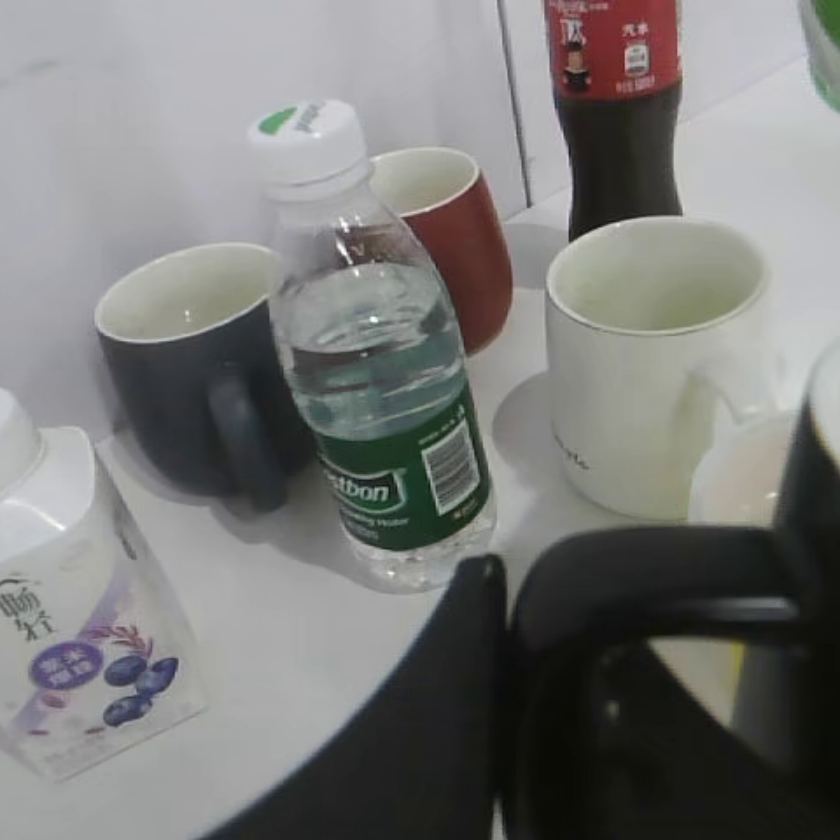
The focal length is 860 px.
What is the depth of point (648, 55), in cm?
37.3
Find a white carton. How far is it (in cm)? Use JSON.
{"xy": [35, 597], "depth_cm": 24.3}
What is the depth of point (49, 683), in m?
0.258
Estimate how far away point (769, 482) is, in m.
0.259
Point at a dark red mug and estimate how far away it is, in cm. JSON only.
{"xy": [457, 237], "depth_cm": 40.0}
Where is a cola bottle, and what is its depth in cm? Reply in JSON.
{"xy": [613, 105], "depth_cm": 38.7}
